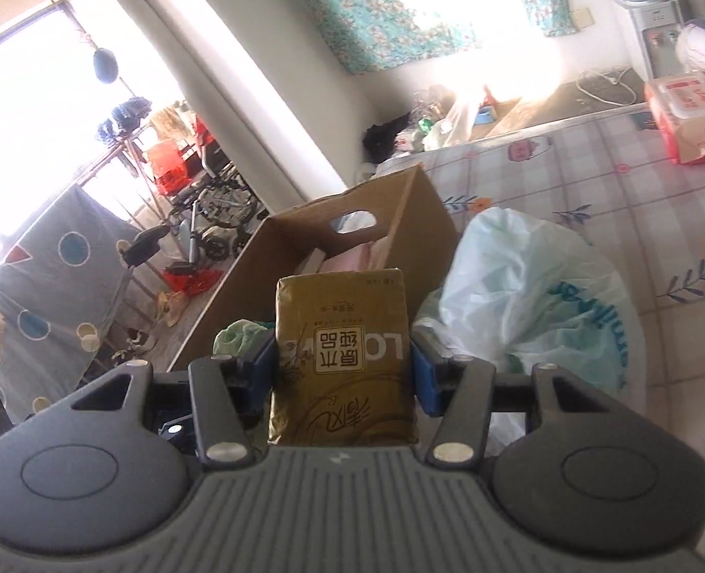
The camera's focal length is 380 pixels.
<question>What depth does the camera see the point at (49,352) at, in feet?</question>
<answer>5.9 feet</answer>
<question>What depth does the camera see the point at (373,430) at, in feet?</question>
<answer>0.3 feet</answer>
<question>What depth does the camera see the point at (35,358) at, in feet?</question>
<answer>5.7 feet</answer>
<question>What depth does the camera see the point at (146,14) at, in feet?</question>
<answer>4.1 feet</answer>
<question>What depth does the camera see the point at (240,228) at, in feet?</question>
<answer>6.6 feet</answer>
